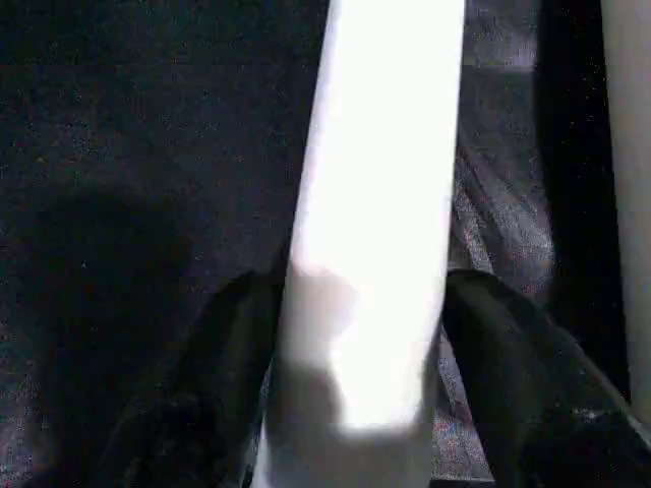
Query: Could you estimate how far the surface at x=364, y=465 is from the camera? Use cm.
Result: 8.3 cm
